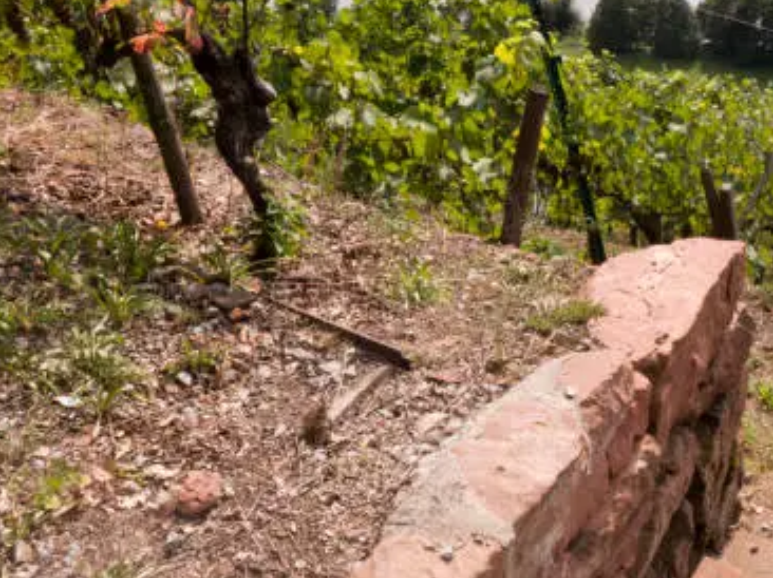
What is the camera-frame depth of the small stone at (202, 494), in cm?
235.4
